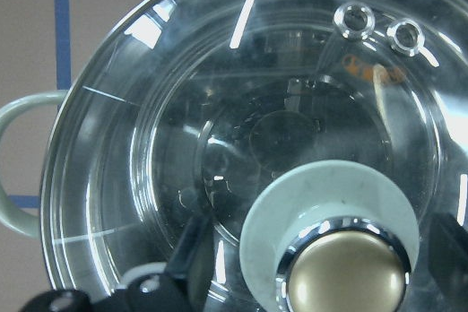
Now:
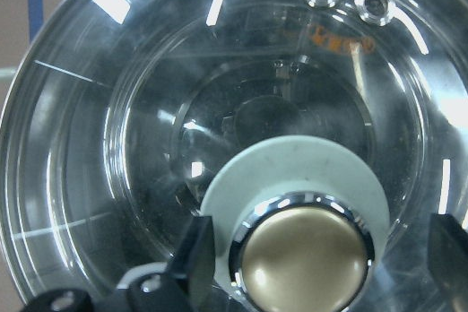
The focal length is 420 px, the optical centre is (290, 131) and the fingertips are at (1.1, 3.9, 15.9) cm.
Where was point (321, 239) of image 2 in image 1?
[362, 261]
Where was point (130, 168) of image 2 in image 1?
[155, 180]
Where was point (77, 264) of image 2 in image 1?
[109, 270]
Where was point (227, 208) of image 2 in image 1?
[267, 229]
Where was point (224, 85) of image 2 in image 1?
[246, 103]
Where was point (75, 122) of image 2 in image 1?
[114, 139]
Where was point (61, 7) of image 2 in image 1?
[107, 39]
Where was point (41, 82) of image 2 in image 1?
[87, 105]
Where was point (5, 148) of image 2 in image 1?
[53, 163]
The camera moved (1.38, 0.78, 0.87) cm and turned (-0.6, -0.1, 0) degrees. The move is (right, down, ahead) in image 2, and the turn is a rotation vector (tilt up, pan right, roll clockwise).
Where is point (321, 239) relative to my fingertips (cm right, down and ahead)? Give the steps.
In image 1: (362, 261)
Lens distortion: small
Corrected for the turn = (362, 261) rotated by (0.6, 0.1, 0) degrees = (363, 256)
Disparity in x = 363 − 321 = 42 px
Pixels from centre = 363 − 290 = 73 px
Depth = (focal length × move right − pixels from centre × move ahead) / disparity = (420 × 1.38 − 73 × 0.87) / 42 = (579.6 − 63.51) / 42 = 516.09 / 42 = 12.3 cm
Right of the camera = (x − centre x) × depth / focal length = (321 − 290) × 12.3 / 420 = 0.9 cm
Down from the camera = (y − centre y) × depth / focal length = (239 − 131) × 12.3 / 420 = 3.2 cm
Offset = (right, down, depth) − fingertips = (0.9, 3.2, 12.3) − (1.1, 3.9, 15.9) = (-0.2, -0.7, -3.6) cm
Between the fingers? maybe
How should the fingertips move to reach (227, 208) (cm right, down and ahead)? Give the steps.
In image 1: (267, 229)
Lens distortion: small
Corrected for the turn = (267, 229) rotated by (0.6, 0.1, 0) degrees = (268, 224)
Disparity in x = 268 − 227 = 41 px
Pixels from centre = 268 − 290 = -22 px
Depth = (focal length × move right − pixels from centre × move ahead) / disparity = (420 × 1.38 − (-22) × 0.87) / 41 = (579.6 − (-19.14)) / 41 = 598.74 / 41 = 14.6 cm
Right of the camera = (x − centre x) × depth / focal length = (227 − 290) × 14.6 / 420 = -2.2 cm
Down from the camera = (y − centre y) × depth / focal length = (208 − 131) × 14.6 / 420 = 2.7 cm
Offset = (right, down, depth) − fingertips = (-2.2, 2.7, 14.6) − (1.1, 3.9, 15.9) = (-3.3, -1.2, -1.3) cm
Between the fingers? maybe
